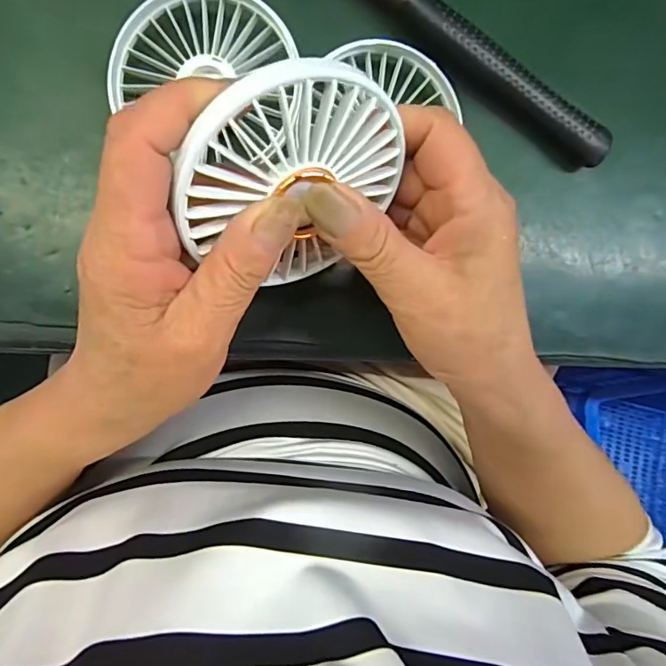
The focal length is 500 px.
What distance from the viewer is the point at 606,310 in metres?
0.29

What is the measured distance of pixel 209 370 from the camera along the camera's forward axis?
0.579 feet

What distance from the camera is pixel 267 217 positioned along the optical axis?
16.2cm

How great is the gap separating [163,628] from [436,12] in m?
0.29

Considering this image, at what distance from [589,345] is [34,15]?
1.100 ft

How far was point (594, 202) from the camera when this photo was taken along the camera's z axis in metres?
0.28

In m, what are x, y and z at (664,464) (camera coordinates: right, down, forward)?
(0.648, 0.254, 0.995)

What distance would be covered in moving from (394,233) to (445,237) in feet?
0.07

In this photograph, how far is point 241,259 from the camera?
16.5 centimetres

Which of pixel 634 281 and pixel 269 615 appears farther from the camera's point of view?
pixel 634 281

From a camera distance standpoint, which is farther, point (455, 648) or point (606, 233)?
point (606, 233)

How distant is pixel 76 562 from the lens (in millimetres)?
193

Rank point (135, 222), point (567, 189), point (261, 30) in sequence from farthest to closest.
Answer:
point (567, 189) > point (261, 30) > point (135, 222)

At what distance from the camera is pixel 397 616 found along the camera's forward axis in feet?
0.65

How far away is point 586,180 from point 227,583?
274mm

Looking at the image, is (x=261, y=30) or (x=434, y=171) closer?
(x=434, y=171)

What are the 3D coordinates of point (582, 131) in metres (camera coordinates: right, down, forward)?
(0.131, -0.107, 0.261)

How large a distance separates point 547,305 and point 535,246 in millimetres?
34

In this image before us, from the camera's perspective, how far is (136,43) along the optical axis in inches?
9.05

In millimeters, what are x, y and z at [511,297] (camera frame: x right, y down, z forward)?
(69, -15, 193)

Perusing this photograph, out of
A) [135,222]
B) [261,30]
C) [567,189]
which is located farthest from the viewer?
[567,189]

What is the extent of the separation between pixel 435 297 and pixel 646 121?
0.708 feet

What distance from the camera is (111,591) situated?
18.2cm
